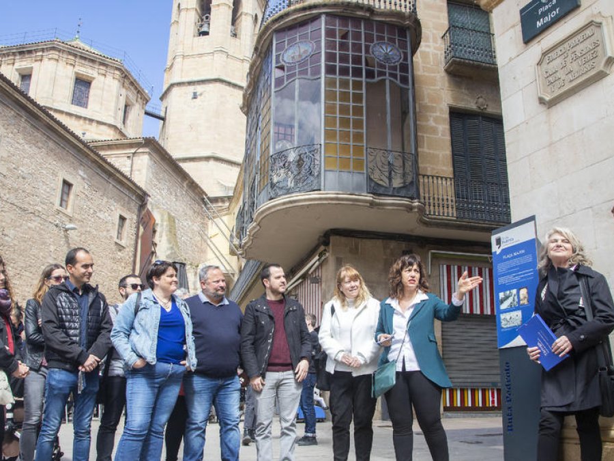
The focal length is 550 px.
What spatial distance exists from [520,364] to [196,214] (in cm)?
2994

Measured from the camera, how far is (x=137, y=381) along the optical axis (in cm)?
436

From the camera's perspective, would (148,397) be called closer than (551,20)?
Yes

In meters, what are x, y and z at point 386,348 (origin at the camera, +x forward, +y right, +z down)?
(4.60, 0.66, 0.98)

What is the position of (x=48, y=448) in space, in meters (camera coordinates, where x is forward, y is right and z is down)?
(4.31, -2.04, 1.72)

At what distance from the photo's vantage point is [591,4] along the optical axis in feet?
17.7

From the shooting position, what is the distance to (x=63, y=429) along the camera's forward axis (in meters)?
8.66

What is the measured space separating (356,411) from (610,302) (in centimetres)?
212

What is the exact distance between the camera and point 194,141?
39.2 metres

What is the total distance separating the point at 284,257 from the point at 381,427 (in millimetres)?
5943

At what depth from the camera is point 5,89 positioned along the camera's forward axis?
59.0 feet

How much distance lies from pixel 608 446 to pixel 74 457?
170 inches

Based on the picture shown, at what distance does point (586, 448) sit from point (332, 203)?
24.7 ft

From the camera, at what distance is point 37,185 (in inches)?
775

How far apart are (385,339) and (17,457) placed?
3.70 m

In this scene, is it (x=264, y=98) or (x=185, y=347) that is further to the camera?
(x=264, y=98)

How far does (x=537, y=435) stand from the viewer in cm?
439

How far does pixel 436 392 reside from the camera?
4225 millimetres

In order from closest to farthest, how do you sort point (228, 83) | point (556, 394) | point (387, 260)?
point (556, 394)
point (387, 260)
point (228, 83)

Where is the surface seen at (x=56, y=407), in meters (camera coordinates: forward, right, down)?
(4.40, -2.02, 1.42)

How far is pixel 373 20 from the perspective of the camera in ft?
39.9

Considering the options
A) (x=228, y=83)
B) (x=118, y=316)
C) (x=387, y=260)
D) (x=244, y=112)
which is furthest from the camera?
(x=228, y=83)
